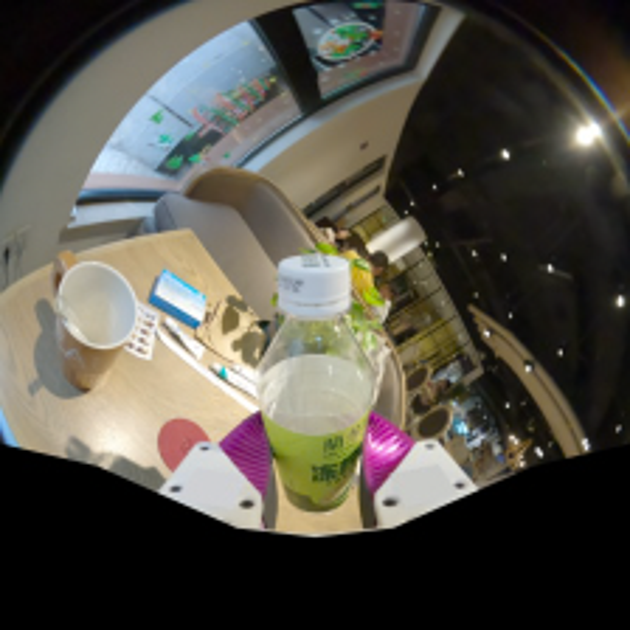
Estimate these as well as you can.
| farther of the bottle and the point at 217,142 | point at 217,142 |
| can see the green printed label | Y |
